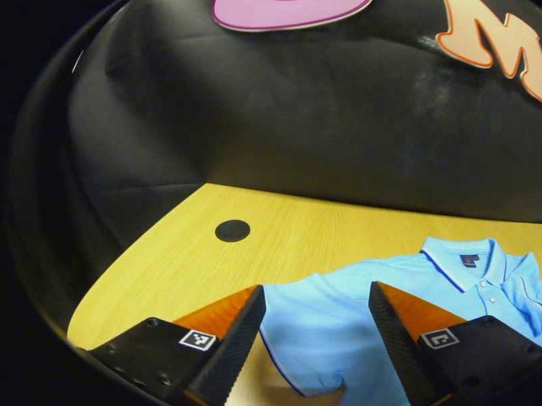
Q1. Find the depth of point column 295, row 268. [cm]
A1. ~24.3 centimetres

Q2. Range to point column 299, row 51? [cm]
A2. ~22.4 centimetres

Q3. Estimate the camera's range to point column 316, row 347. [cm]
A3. ~14.8 centimetres

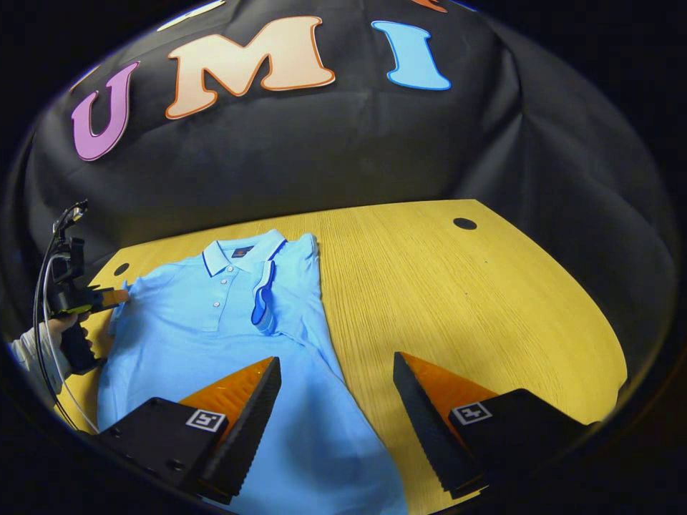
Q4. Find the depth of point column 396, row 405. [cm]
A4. ~17.3 centimetres

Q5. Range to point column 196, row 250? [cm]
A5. ~43.7 centimetres

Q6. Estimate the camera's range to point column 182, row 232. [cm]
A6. ~50.0 centimetres

